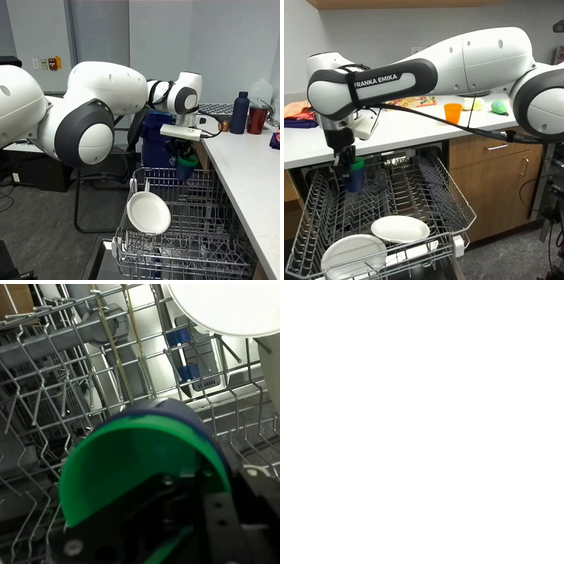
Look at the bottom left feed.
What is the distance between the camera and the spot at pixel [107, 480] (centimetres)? 17.6 centimetres.
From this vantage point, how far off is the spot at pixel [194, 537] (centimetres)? 9.1 centimetres.
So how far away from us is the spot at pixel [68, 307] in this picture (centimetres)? 36.6 centimetres.
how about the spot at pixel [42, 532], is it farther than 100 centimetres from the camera No.
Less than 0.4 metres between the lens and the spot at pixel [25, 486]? No.
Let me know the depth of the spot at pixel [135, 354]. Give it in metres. 0.428 metres.
